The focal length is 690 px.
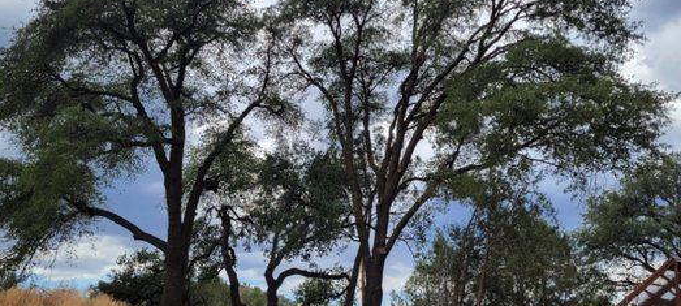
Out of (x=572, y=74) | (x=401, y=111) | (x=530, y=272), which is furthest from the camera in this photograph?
(x=530, y=272)

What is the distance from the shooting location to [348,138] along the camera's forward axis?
2925 cm

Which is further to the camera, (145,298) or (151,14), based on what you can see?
(145,298)

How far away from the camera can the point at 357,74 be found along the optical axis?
101 feet

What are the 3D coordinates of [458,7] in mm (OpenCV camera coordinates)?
(4306, -5303, 25351)

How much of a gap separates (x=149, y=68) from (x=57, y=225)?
7546 mm

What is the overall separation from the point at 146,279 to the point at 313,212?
10727mm

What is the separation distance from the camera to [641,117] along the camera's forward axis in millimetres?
21732

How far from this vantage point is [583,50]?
79.9ft

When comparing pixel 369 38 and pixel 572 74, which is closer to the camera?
pixel 572 74

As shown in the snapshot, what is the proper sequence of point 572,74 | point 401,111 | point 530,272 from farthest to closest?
point 530,272 → point 401,111 → point 572,74

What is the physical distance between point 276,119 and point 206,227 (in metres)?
5.91

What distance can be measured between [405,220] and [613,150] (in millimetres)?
7782

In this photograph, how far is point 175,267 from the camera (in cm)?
2611

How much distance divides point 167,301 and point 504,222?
15.5m

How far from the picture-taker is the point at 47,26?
2527 centimetres

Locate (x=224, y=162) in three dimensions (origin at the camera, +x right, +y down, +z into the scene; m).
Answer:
(-5.02, 0.40, 29.84)

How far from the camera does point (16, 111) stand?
26423 millimetres

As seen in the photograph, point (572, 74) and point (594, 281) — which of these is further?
point (594, 281)

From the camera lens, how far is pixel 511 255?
33.1 meters

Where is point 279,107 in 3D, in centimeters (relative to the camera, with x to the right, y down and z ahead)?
(-287, -213, 3237)

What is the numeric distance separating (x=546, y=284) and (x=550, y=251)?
8568 millimetres

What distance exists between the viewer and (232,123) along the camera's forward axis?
98.4 ft
